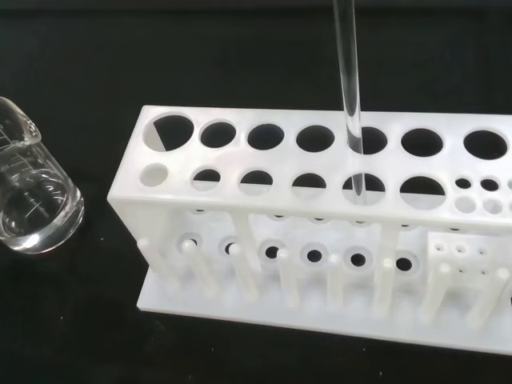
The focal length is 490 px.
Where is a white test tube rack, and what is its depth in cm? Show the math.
Location: (410, 267)
Opposite edges: (308, 328), (314, 111)
Apparent size = sqrt((314 - 308)^2 + (328 - 111)^2) = 217 px
Real size ≈ 13.1 cm
Depth = focal length * real size / apparent size = 490 * 13.1 / 217 = 29.6 cm
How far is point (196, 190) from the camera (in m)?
0.265
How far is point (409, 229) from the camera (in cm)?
32.4
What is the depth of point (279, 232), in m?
0.337
